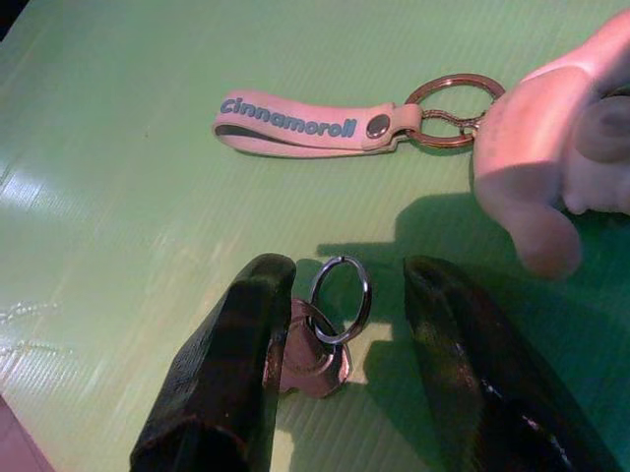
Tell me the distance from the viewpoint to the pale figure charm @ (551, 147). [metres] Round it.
0.09 m
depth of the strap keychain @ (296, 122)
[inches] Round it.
5 in
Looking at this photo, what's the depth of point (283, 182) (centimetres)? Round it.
14 cm
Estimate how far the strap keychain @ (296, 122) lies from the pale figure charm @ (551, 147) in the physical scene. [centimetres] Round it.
8 cm
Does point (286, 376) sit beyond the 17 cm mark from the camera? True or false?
false
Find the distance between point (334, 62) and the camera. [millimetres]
151 mm
